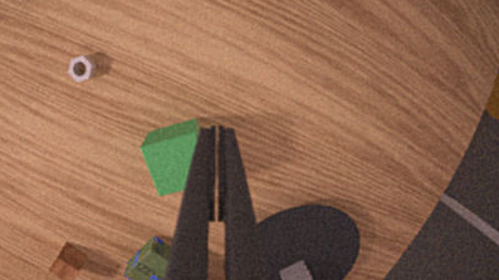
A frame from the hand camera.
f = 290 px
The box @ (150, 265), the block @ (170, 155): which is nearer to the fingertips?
block
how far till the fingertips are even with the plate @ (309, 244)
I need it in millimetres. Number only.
90
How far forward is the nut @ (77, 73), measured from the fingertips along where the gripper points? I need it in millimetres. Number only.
173
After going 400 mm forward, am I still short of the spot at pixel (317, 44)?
No.
